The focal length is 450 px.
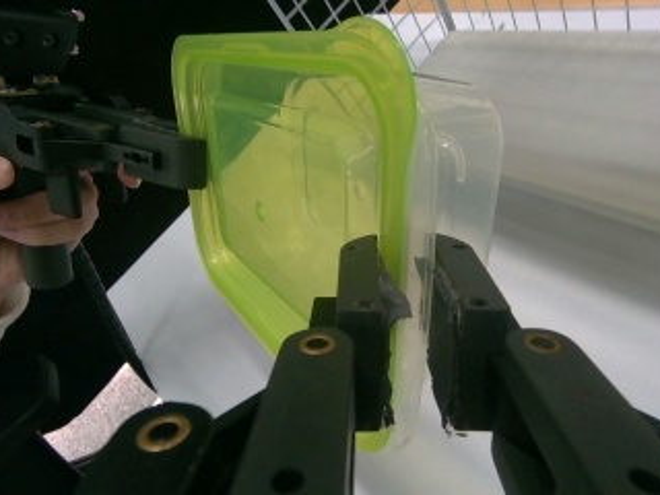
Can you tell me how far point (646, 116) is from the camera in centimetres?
27.3

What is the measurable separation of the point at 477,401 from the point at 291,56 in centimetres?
10.0

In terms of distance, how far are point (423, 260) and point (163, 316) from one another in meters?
0.423

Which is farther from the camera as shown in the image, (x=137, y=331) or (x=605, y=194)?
(x=137, y=331)

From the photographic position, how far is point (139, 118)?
22.8 centimetres

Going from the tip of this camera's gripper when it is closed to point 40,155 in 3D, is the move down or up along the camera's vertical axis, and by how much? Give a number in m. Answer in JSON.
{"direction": "up", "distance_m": 0.045}

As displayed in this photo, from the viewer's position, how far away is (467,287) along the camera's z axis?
0.079 metres

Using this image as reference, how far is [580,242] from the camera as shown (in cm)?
26.8

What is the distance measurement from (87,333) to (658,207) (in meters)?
1.377

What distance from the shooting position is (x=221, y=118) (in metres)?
0.194

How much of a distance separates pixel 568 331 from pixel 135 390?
5.315 ft

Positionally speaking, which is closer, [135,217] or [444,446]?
[444,446]

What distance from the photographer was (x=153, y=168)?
0.207m

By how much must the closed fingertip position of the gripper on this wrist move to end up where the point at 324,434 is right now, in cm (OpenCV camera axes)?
(-1.8, 1.5, -5.9)

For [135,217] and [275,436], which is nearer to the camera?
[275,436]

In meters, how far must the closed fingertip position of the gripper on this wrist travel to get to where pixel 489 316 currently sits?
0.041

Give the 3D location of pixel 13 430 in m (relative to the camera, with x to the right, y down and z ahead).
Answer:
(-0.261, 0.151, 0.390)

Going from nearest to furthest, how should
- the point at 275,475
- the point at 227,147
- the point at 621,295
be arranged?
the point at 275,475
the point at 227,147
the point at 621,295

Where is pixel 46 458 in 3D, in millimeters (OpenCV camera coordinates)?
(-258, 193, 428)

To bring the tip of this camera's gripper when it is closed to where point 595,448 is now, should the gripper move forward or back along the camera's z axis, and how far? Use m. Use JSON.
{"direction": "back", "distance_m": 0.065}

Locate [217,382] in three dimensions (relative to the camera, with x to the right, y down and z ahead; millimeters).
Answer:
(-91, 110, 374)

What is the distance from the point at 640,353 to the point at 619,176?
0.359 feet

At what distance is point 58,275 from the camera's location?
0.266m

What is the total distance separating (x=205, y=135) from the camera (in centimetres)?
20.8

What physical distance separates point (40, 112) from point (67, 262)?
90mm

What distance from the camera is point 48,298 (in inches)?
47.34

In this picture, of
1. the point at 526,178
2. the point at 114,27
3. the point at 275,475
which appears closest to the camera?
the point at 275,475
